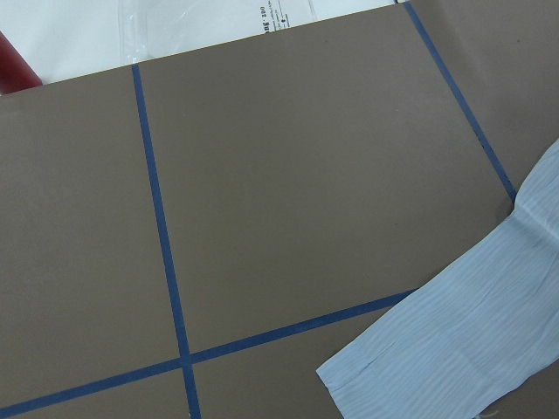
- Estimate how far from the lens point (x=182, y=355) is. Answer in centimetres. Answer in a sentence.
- From where the picture was taken, point (x=182, y=355) is about 41.6 cm away.
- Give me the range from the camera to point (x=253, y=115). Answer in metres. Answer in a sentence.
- In this image, the depth of point (x=253, y=115) is roughly 0.526 m.
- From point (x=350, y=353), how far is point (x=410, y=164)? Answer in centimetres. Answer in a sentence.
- The distance of point (x=350, y=353) from point (x=410, y=164) is about 23.3 cm.
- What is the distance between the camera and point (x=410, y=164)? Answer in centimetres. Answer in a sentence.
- The camera sees point (x=410, y=164) at a depth of 49.2 cm.
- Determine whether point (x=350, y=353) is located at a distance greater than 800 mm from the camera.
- No
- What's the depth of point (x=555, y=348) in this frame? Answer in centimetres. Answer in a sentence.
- The z-distance from the camera to point (x=555, y=348) is 40.7 cm.
